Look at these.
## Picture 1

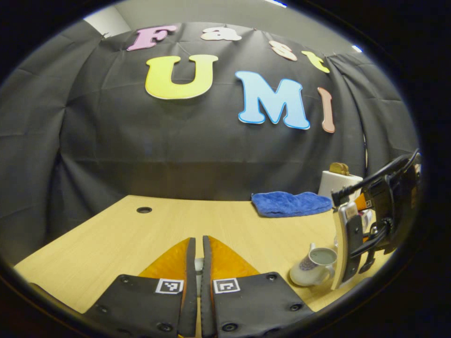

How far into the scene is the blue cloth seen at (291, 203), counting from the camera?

roughly 59.2 cm

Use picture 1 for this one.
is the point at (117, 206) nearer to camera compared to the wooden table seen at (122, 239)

no

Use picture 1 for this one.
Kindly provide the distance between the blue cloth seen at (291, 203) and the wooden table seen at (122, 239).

roughly 62.8 cm

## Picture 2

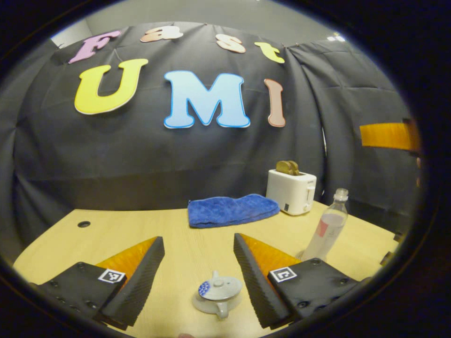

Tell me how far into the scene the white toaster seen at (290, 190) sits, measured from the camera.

roughly 54.0 cm

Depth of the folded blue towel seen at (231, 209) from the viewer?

roughly 56.3 cm

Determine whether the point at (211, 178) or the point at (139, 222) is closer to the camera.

the point at (139, 222)

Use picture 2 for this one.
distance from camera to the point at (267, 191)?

roughly 69.5 cm

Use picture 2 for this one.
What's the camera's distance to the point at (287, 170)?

roughly 57.5 cm

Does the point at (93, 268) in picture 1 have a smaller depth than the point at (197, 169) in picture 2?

yes

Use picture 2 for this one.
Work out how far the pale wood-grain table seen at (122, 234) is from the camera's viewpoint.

roughly 35.7 cm

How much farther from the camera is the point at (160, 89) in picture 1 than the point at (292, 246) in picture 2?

16.9 cm

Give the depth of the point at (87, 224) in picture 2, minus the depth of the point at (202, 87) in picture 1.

-20.7 cm

